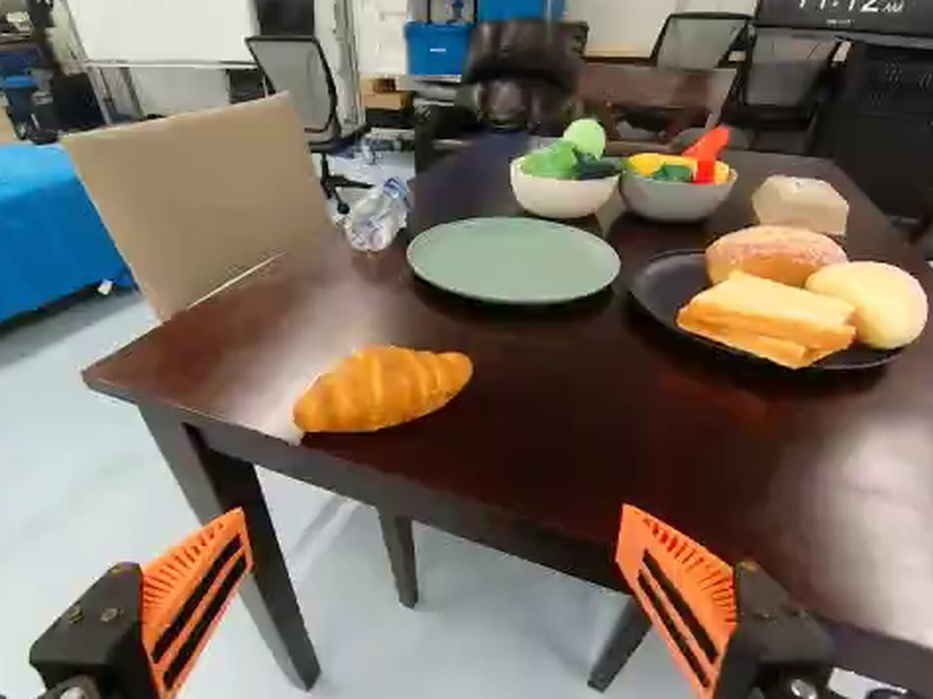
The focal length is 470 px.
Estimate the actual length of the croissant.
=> Maybe 4.7 inches.
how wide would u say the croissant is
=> Approximately 2.5 inches.
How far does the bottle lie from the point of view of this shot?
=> It's about 23.4 inches away.
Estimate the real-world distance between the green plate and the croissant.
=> It comes to 13.5 inches.
